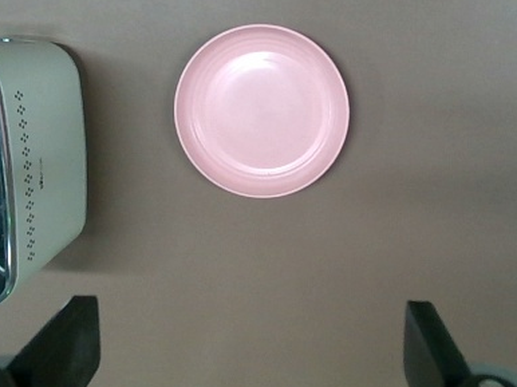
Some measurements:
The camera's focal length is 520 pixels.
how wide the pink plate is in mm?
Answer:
200 millimeters
